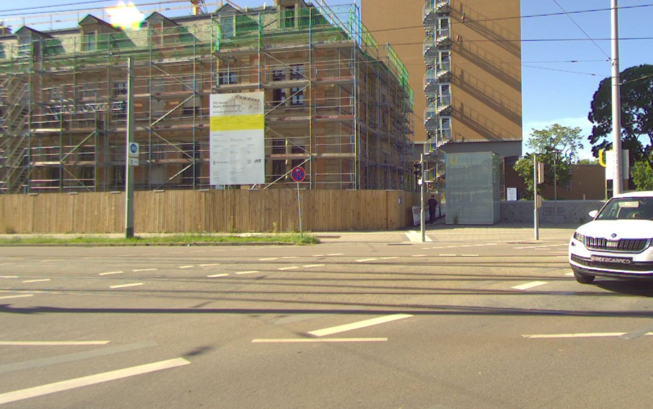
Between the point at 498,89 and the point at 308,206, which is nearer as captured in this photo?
the point at 308,206

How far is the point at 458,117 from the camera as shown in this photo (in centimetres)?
5253

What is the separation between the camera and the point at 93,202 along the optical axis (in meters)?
26.8

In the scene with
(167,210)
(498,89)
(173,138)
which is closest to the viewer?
(167,210)

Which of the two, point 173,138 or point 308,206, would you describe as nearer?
point 308,206

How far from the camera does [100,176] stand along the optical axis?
3421 cm

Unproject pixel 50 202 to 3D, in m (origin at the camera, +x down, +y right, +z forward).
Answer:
(-0.16, -14.39, 27.61)

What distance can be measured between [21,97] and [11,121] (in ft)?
5.80

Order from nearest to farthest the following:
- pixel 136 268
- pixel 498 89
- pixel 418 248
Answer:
pixel 136 268 → pixel 418 248 → pixel 498 89

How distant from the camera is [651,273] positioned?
23.3 ft

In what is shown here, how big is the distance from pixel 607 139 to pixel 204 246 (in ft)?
239

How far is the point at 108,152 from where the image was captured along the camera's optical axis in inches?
1340

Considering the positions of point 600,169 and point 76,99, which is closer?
point 76,99

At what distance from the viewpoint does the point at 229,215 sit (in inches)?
977

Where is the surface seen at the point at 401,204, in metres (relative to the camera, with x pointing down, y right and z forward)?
(0.02, 4.11, 26.45)

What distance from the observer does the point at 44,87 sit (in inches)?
1404

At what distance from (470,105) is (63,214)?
3986 cm

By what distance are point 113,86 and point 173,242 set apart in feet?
60.9

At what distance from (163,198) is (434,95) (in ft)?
114

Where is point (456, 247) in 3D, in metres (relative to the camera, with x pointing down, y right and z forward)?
(1.35, 4.20, 15.63)

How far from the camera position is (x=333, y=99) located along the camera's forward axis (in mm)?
28008

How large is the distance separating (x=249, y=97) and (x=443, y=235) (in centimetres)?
1208

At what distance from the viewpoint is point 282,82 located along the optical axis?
28010 millimetres
